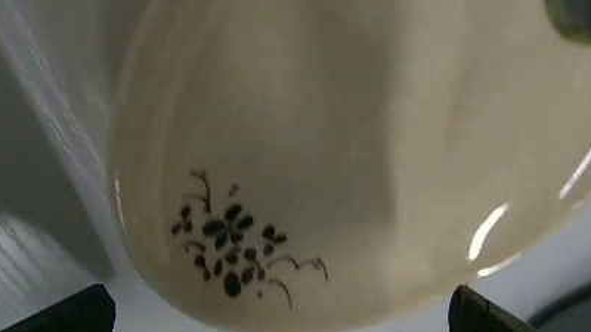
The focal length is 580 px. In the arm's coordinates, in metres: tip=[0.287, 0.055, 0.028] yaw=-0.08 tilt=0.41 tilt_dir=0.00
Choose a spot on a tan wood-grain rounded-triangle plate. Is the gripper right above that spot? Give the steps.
Tan wood-grain rounded-triangle plate: at (361, 118)
Going straight down, the gripper lands at: (257, 253)
Gap right in the picture: about 0.030 m
Gap up in the picture: about 0.035 m
Picture right, in the arm's axes = (cos(yaw), sin(yaw)) = (cos(-0.08), sin(-0.08)) = (0.997, -0.080)
Picture up, in the arm's axes = (-sin(yaw), cos(yaw)) = (0.080, 0.997)
Move = gap right * picture right + gap up * picture up = 0.030 * (0.997, -0.080) + 0.035 * (0.080, 0.997) = (0.033, 0.032) m
New position = tip + move = (0.287, 0.055) + (0.033, 0.032) = (0.320, 0.087) m
Distance to move = sqrt(0.033^2 + 0.032^2) = 0.046 m
Lined up (within 0.02 m)? 0.046 >= 0.02, so no
